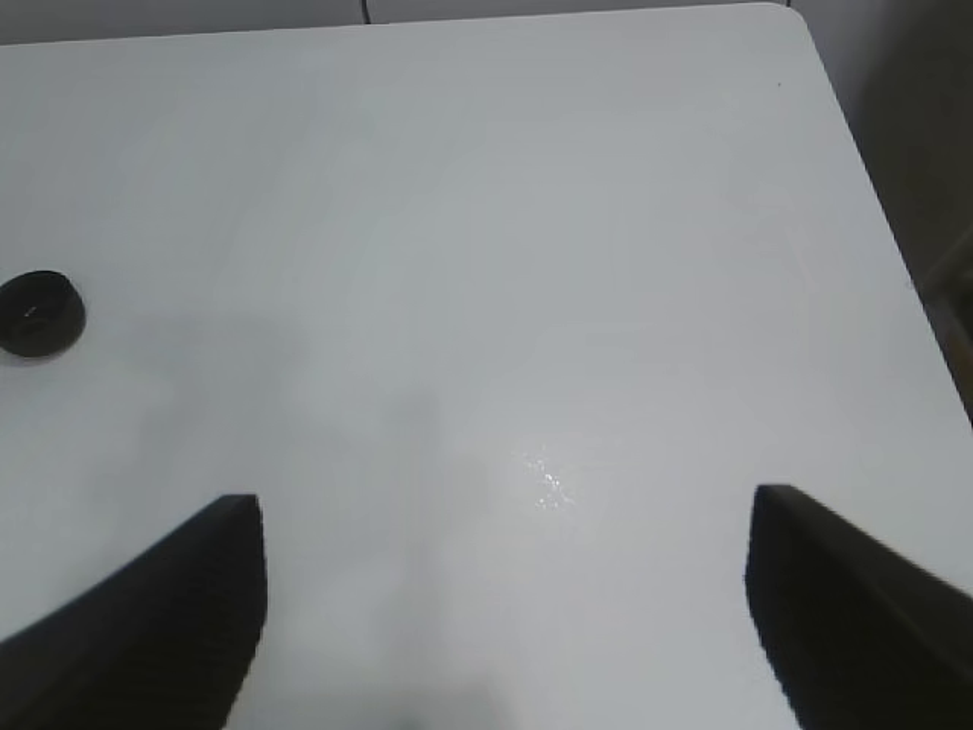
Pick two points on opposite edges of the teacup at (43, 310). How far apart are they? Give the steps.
True span ≈ 4.9 cm
Edge pixels: (43, 271), (43, 358)
Span in the image = 358 - 271 = 87 px
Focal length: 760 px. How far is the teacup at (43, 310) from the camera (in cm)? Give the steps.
Distance from the camera = focal length · true span / span in the image = 760 · 4.9 / 87 = 42.8 cm
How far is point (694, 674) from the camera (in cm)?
32.9
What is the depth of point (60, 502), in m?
0.377
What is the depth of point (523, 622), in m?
0.342
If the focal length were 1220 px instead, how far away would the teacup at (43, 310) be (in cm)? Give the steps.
Distance from the camera = focal length · true span / span in the image = 1220 · 4.9 / 87 = 68.7 cm
